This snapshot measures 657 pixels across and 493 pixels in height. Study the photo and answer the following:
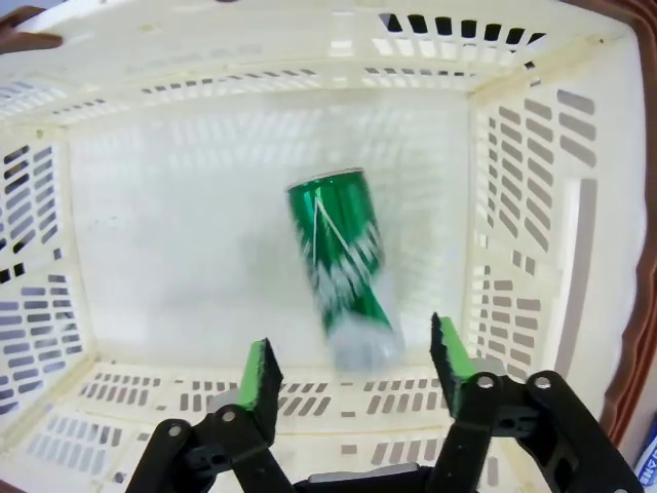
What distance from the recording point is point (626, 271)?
0.354 feet

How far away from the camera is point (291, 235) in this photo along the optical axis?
29.5 cm

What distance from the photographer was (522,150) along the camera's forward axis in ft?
0.643

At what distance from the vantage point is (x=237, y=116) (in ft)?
0.894

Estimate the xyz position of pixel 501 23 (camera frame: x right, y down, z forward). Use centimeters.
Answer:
(6.7, -8.9, 11.3)

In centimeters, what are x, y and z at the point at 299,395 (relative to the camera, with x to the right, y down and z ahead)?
(-2.4, 11.5, 28.5)

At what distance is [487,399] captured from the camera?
9.1 cm

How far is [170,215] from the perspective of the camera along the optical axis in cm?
29.2

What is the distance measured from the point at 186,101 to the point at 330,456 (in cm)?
28.2

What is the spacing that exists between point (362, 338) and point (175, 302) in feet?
0.558

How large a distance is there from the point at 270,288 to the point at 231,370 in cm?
8.9

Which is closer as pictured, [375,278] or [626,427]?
[626,427]

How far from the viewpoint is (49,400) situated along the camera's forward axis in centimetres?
23.8

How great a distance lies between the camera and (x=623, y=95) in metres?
0.098

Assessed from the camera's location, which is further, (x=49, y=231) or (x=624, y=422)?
(x=49, y=231)

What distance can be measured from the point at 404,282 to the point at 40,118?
330mm

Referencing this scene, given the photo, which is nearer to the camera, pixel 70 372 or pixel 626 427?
pixel 626 427

